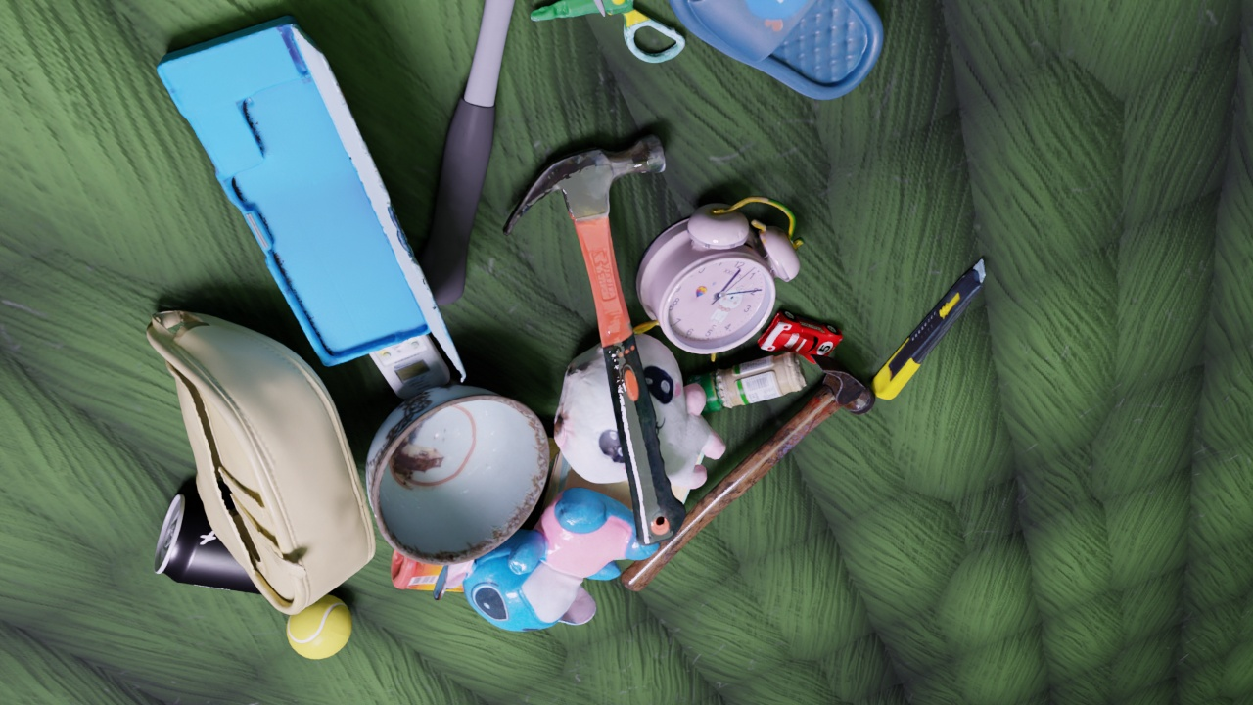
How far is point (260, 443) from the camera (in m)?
0.67
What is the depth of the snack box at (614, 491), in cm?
93.4
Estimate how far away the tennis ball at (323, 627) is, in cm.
94.1
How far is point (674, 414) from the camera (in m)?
0.77
